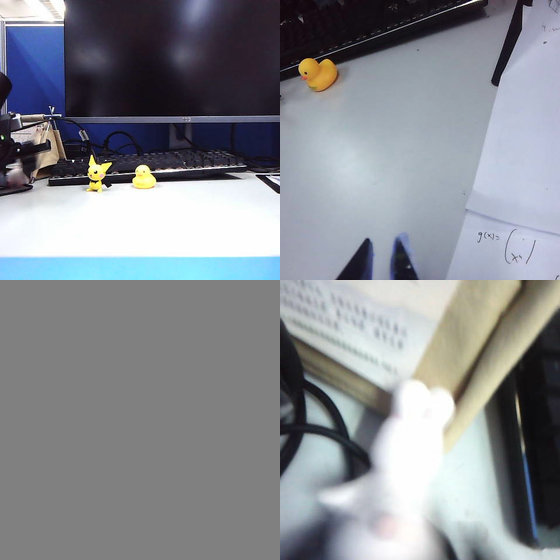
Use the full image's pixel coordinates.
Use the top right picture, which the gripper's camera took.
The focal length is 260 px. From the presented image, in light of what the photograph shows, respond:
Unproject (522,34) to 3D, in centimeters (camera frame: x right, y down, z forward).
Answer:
(11.4, -11.7, 30.2)

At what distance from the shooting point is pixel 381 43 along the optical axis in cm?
38.7

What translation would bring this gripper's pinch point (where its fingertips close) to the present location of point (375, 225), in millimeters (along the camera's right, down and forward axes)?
(-21, 30, 112)

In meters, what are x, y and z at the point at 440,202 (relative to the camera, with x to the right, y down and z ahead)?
(0.015, 0.047, 0.204)

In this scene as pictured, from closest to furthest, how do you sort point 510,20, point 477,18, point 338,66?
point 510,20 < point 477,18 < point 338,66

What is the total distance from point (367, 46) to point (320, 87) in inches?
3.64

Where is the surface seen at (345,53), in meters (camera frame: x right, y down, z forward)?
(-0.112, -0.130, 0.395)

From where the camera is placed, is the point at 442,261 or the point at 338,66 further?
the point at 338,66

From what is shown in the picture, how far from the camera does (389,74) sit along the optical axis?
344mm

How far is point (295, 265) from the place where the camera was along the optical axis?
0.205 m

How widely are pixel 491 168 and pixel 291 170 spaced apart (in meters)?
0.205

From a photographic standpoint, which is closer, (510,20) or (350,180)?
(350,180)

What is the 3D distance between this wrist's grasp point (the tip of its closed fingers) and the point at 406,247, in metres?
0.101

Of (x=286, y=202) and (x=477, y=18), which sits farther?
(x=477, y=18)

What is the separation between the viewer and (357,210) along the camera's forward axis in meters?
0.221

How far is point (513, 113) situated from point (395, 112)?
0.396 feet

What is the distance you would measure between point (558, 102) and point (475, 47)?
0.134m

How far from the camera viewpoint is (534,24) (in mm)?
306

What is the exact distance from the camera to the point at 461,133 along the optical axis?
24.1cm

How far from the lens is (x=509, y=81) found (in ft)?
0.863

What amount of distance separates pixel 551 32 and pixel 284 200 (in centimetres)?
32.2

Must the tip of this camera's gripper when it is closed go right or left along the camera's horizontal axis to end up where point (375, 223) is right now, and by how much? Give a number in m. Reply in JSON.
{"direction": "left", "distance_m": 0.022}

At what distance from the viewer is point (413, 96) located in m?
0.300

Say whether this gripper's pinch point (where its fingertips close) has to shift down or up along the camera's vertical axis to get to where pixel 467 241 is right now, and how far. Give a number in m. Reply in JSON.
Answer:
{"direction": "down", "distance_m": 0.030}

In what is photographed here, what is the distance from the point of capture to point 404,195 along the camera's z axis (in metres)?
0.217

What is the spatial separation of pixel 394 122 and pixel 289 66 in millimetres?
242

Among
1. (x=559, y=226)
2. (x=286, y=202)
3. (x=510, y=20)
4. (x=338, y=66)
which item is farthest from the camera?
(x=338, y=66)
